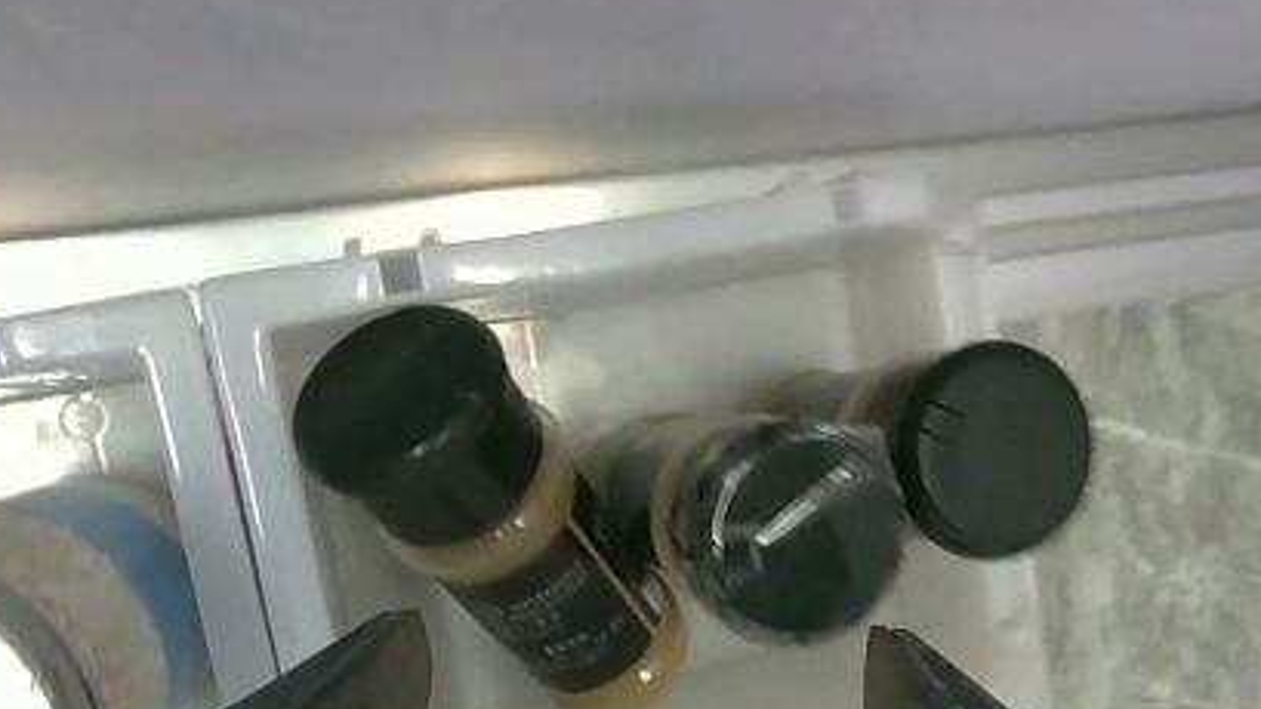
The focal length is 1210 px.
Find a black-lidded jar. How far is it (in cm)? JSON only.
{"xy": [411, 414], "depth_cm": 19.9}
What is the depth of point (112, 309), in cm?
21.1
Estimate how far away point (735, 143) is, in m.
0.319
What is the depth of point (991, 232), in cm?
35.1
